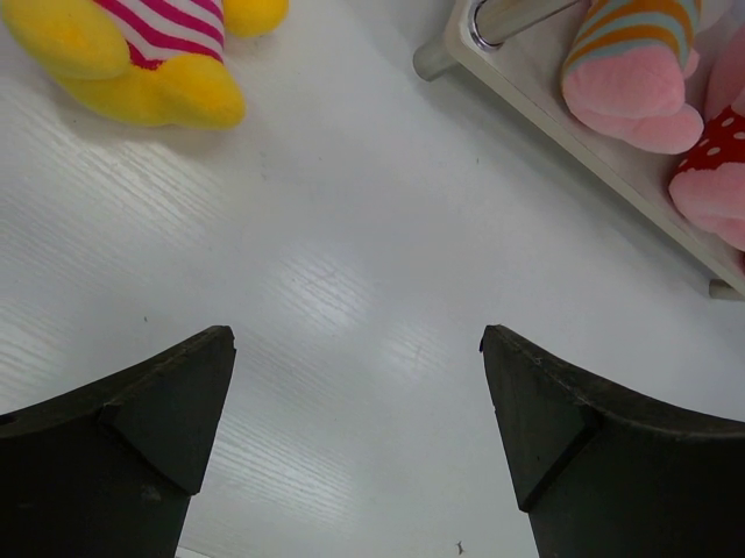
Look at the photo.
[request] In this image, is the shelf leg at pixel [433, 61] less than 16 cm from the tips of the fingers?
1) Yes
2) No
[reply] 2)
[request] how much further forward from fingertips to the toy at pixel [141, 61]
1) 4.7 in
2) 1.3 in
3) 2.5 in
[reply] 1)
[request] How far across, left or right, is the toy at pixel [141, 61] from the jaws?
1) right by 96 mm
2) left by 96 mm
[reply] 2)
